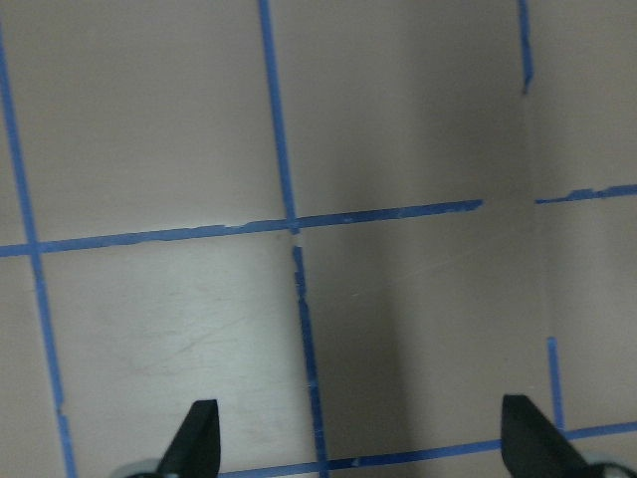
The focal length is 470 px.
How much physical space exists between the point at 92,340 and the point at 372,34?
379 mm

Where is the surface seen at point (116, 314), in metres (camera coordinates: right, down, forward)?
(-0.193, 0.068, 0.428)

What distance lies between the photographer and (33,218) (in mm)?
414

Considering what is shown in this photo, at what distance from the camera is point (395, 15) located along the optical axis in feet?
1.367

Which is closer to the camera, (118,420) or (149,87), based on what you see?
(149,87)

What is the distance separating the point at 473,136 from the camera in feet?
1.422

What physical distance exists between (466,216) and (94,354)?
371 millimetres

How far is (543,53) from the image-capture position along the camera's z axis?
1.407 feet

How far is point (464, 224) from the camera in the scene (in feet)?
1.449

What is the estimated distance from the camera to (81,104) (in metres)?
0.406

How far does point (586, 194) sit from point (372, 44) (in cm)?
24.9

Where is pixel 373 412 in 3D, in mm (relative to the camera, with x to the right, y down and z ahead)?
(46, 169, 454)

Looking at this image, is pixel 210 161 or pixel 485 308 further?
pixel 485 308

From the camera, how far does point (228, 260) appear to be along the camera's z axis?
1.410 ft

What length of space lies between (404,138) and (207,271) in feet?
0.720

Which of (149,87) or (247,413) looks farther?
(247,413)

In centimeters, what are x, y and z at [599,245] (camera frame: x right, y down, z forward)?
(26.8, 0.5, 45.4)

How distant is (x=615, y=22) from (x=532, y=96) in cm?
10.3

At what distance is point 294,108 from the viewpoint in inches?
16.51

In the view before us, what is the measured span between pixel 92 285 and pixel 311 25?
30.7 centimetres

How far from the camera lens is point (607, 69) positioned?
43.4 centimetres
